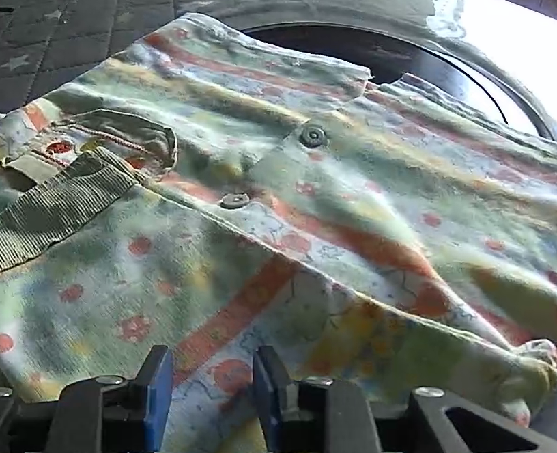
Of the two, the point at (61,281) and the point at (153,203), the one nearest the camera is the point at (61,281).
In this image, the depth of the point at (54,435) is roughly 6.9 cm.
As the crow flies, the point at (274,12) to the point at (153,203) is 28.8 cm.
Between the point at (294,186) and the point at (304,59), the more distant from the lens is the point at (304,59).
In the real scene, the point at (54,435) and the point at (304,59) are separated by 33.3 cm, point to point.
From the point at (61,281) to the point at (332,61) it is 25.6 cm.
